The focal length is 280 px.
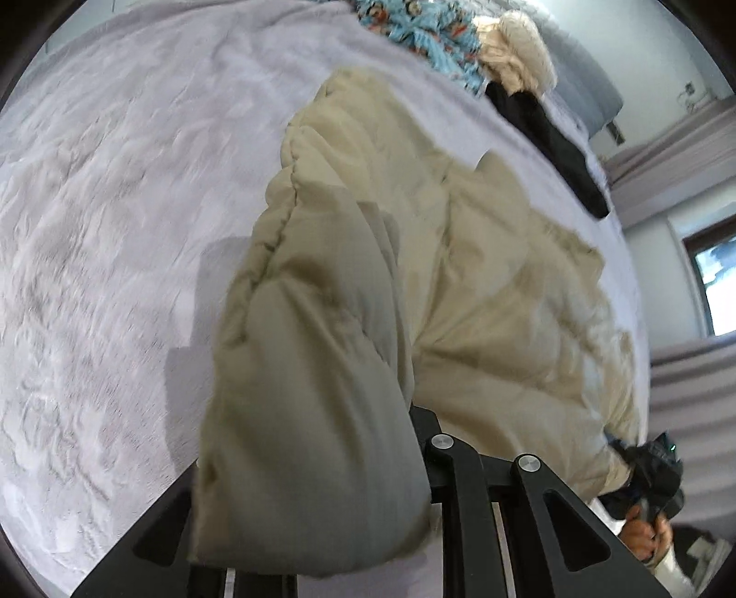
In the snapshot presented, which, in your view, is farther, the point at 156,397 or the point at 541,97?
the point at 541,97

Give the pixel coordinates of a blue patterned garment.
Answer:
[427, 32]

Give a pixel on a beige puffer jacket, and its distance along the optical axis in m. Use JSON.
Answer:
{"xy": [483, 275], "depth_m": 0.206}

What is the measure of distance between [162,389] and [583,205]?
95.6cm

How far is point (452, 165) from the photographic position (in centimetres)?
23.7

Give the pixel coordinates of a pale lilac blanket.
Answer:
(115,229)

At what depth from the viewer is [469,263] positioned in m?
0.20

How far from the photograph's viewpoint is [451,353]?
0.600 feet

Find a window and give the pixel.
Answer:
(717, 285)

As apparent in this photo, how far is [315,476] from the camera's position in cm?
5.1

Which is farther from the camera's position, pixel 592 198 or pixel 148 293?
pixel 592 198

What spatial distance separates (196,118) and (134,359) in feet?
0.61

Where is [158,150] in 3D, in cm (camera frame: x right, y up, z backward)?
(-15.3, 11.7, -13.7)

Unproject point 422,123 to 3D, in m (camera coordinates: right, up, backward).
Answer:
(0.064, 0.234, -0.291)

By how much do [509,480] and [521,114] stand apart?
76.8 cm

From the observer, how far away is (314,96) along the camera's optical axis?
22.0 centimetres

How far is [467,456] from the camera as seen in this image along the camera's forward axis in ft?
0.22

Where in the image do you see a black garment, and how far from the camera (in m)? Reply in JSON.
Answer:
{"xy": [552, 137], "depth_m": 0.517}

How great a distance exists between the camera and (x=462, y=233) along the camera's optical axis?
213mm

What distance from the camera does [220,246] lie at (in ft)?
0.48

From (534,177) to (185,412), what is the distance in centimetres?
60.4

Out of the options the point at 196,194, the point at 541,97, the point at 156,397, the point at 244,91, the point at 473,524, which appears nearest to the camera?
the point at 473,524
